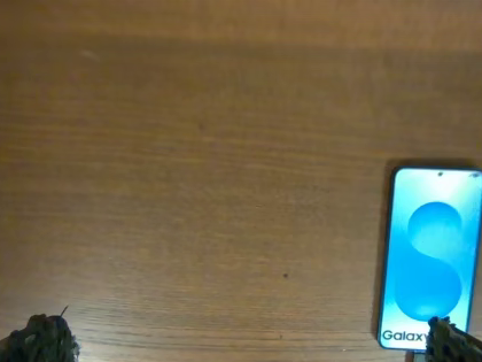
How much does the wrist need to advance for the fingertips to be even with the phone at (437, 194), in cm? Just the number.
20.8
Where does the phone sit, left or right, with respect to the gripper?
right
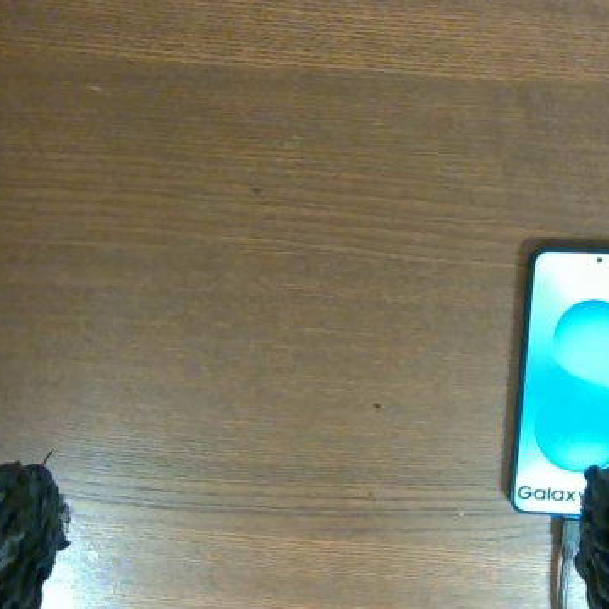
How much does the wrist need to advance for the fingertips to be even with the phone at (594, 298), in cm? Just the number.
21.3
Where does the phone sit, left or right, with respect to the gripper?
right
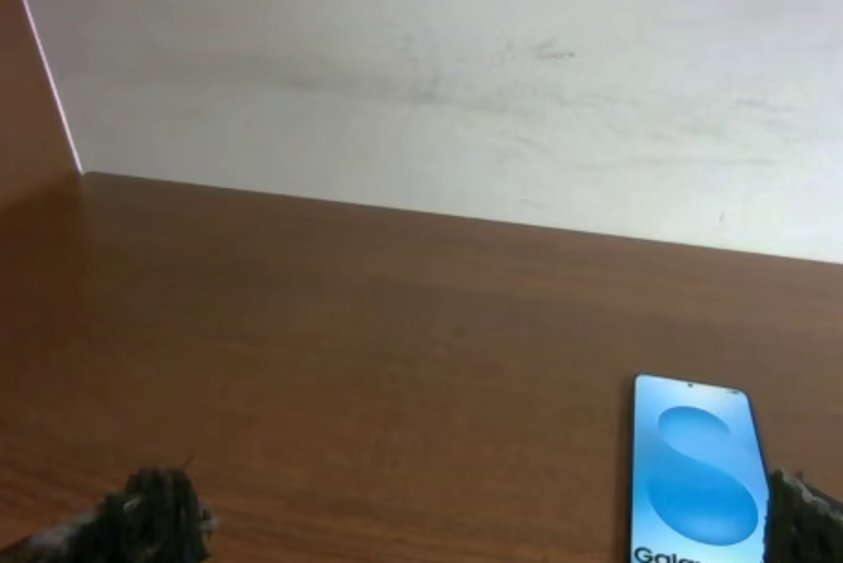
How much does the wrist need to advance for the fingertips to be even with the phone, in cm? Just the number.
18.2
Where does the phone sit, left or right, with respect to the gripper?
right
